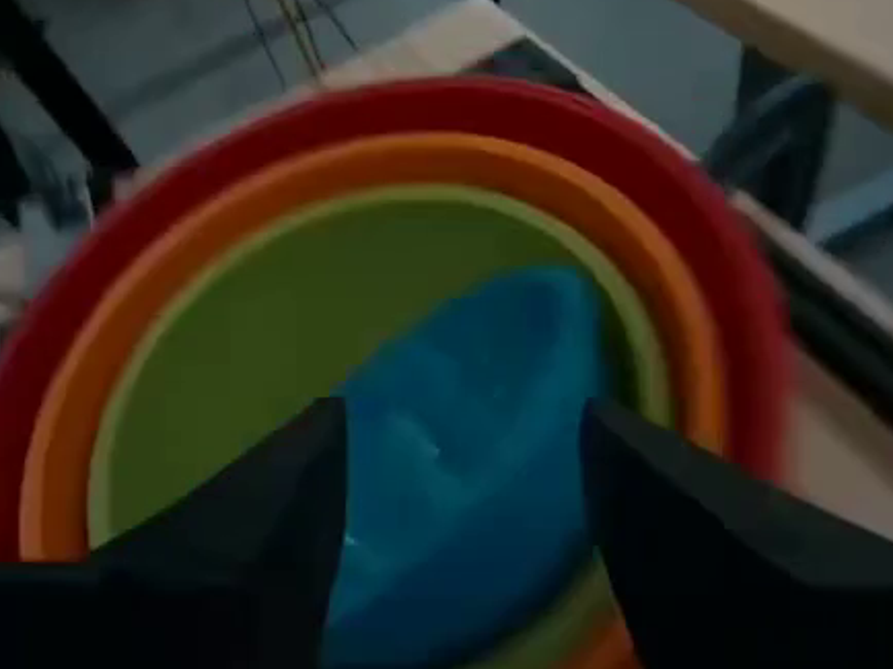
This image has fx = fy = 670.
To line up with the gripper, the green bowl at (252, 328) should be shifted sideways, as seen in the image, to the right.
Taking the green bowl at (252, 328) as reference, the orange bowl at (416, 159) appears on the right side in the photo.
Gripper direction (vertical, image) to get closer to the orange bowl at (416, 159): up.
